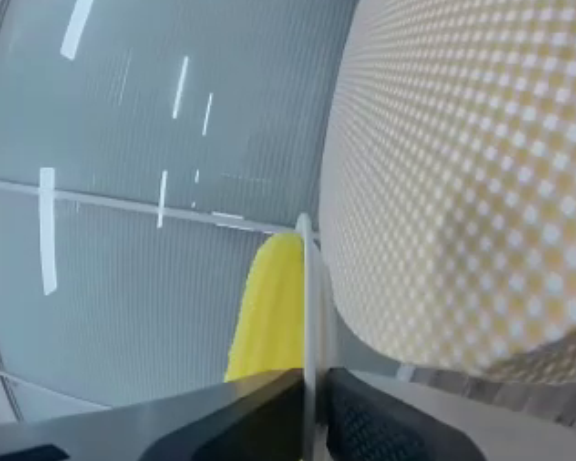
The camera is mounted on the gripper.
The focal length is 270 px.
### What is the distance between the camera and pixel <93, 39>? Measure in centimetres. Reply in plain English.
Along the camera's viewing axis, pixel <93, 39> is 82.1cm out.

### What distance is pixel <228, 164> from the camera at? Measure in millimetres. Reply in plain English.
Along the camera's viewing axis, pixel <228, 164> is 969mm out.

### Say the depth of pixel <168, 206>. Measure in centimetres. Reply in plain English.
The depth of pixel <168, 206> is 98.3cm.

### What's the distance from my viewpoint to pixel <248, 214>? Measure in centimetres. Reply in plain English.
The depth of pixel <248, 214> is 101.2cm.

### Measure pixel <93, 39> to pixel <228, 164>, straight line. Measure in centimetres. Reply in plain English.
Pixel <228, 164> lies at a distance from pixel <93, 39> of about 73.3cm.

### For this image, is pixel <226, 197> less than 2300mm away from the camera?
yes

